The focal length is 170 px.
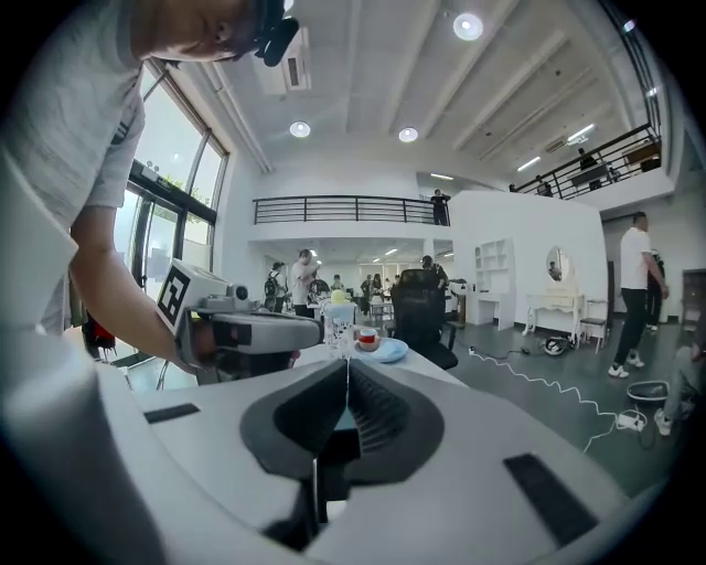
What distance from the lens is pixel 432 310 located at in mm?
1547

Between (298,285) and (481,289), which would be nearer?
(298,285)

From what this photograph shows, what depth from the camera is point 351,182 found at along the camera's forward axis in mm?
4433

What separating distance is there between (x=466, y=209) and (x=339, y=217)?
3491 mm

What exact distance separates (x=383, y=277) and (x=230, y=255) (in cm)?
446.9

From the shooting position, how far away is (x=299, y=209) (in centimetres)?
432.0

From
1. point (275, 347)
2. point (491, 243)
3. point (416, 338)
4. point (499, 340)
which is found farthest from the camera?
point (491, 243)

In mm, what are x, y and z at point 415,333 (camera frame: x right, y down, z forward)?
(604, 538, 1493)

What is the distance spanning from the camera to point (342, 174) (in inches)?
173.72

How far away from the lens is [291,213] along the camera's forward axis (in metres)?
4.313

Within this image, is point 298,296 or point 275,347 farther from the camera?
point 298,296

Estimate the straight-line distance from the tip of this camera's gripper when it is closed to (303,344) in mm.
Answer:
44

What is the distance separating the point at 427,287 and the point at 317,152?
5.130 metres

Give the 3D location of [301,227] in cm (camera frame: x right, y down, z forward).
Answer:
(-137.1, -135.5, 428.8)

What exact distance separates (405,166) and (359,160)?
147.9 centimetres

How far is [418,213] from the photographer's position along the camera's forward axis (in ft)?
15.012

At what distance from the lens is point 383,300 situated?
4.890m

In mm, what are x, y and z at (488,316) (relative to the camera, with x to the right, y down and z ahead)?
(3245, 917, 3271)

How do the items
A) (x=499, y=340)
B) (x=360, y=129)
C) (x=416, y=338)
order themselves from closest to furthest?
(x=416, y=338) → (x=499, y=340) → (x=360, y=129)

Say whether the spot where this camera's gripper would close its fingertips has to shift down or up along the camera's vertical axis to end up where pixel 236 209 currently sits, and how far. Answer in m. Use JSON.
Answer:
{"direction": "up", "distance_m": 1.757}

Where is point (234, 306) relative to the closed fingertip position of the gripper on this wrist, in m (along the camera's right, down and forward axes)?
(-0.130, -0.020, 0.061)

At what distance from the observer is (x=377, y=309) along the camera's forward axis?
487.5 centimetres

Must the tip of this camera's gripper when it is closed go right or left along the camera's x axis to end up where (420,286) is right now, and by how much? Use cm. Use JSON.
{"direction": "right", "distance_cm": 70.9}

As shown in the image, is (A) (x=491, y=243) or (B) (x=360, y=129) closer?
(A) (x=491, y=243)

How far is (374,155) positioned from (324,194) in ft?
6.839

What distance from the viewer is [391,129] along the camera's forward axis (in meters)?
4.132

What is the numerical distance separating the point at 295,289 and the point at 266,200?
335.8 cm
